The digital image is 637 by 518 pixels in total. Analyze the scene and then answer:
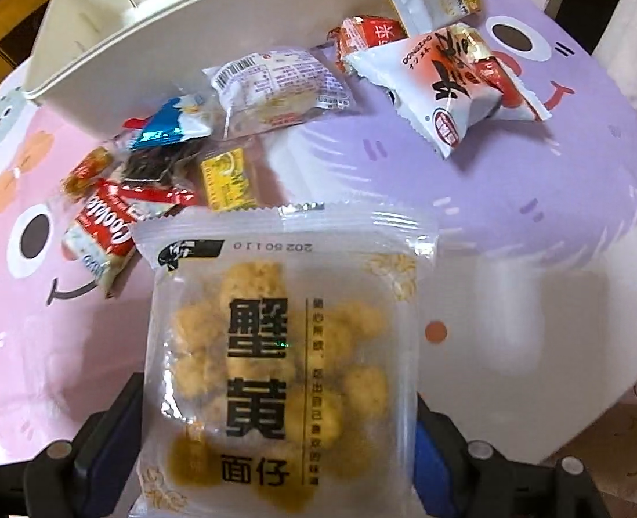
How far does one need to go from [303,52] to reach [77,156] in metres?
0.209

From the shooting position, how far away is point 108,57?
0.564ft

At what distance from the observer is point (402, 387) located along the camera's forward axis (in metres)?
0.094

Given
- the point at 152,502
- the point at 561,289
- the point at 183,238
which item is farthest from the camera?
the point at 561,289

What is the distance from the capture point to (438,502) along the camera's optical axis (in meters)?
0.068

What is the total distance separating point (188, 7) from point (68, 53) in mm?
177

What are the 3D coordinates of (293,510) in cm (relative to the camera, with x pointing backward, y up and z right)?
(-7.9, -6.8, -0.5)

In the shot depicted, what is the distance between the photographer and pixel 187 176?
20.1cm

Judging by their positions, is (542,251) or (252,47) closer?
(542,251)

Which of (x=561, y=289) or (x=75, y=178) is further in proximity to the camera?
(x=75, y=178)

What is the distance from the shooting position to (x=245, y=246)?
0.355ft

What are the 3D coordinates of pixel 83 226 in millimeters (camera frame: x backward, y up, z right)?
(-207, 25, -161)

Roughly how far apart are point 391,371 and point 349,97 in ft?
0.563

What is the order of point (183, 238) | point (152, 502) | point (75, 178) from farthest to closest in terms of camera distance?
point (75, 178)
point (183, 238)
point (152, 502)

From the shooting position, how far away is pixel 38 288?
215mm

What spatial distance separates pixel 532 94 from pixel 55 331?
0.369 metres

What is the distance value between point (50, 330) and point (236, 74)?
22.1cm

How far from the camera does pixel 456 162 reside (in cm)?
20.9

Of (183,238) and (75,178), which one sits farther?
(75,178)

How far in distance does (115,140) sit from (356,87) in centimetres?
19.4

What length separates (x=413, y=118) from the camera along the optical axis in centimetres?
18.8

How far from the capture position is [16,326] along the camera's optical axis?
20.8cm

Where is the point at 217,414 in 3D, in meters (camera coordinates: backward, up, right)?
(-0.088, -0.043, -0.027)
